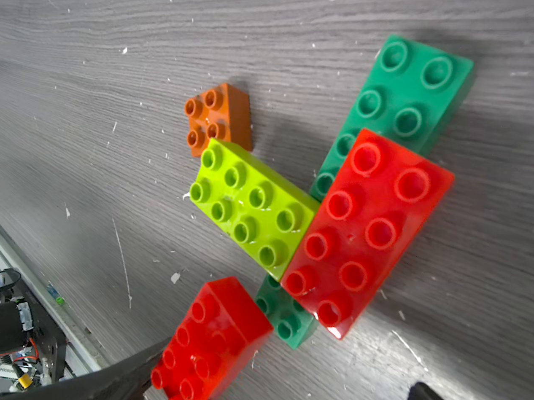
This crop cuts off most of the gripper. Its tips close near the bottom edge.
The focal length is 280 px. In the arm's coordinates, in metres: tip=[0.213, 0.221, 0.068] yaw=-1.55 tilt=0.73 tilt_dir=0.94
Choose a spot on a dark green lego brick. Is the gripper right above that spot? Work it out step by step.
Dark green lego brick: at (293, 322)
Going straight down, the gripper lands at: (349, 337)
Gap right in the picture: about -0.016 m
Gap up in the picture: about 0.012 m
Picture right, in the arm's axes = (cos(yaw), sin(yaw)) = (cos(-1.55), sin(-1.55)) = (0.021, -1.000)
Picture up, in the arm's axes = (-sin(yaw), cos(yaw)) = (1.000, 0.021)
Move = gap right * picture right + gap up * picture up = -0.016 * (0.021, -1.000) + 0.012 * (1.000, 0.021) = (0.012, 0.016) m
Target = tip + move = (0.213, 0.221) + (0.012, 0.016) = (0.225, 0.237) m
Distance to move = sqrt(0.012^2 + 0.016^2) = 0.02000 m
Lined up (within 0.02 m)? 0.02000 >= 0.02, so no
